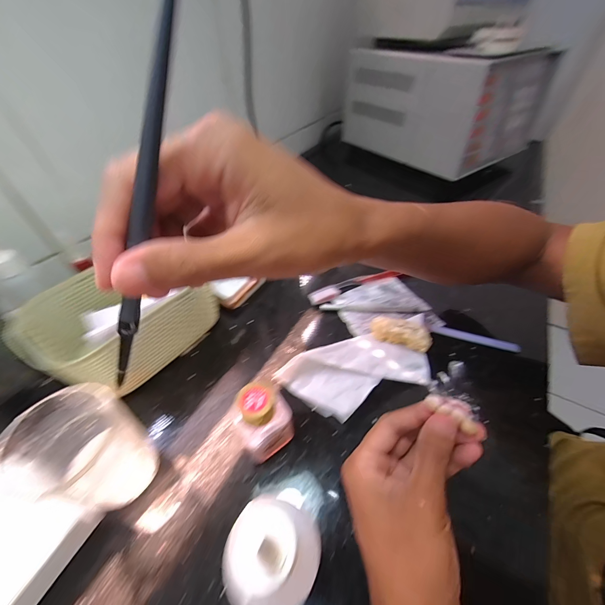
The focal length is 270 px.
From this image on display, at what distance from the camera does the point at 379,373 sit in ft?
0.956

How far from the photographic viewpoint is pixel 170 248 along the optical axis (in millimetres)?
109

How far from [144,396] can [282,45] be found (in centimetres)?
127.5

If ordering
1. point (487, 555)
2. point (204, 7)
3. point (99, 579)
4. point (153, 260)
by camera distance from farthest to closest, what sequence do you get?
point (204, 7)
point (487, 555)
point (99, 579)
point (153, 260)

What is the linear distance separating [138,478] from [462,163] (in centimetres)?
76.7

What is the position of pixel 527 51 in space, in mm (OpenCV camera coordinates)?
(414, -462, 504)

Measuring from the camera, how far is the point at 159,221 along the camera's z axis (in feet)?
0.462

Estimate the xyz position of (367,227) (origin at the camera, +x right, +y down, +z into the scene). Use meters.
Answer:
(0.035, -0.041, 0.148)

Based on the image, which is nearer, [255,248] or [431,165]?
[255,248]

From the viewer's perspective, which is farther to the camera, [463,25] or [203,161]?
[463,25]

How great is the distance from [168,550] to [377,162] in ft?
2.631

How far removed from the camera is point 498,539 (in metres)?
0.401

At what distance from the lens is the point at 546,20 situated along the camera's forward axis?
0.471m

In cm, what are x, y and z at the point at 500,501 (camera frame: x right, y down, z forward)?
(31.7, 31.8, 43.9)

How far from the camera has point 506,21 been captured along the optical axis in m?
0.529

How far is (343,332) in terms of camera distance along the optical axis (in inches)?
13.21

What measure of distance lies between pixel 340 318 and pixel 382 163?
0.540 meters

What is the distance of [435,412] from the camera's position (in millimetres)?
184

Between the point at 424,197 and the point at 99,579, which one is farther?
the point at 424,197

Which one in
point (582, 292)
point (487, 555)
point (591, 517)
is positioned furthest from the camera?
point (487, 555)

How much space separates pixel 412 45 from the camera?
1.776 feet

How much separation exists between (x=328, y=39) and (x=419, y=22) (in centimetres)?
39.0

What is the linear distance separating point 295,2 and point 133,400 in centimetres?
115.5
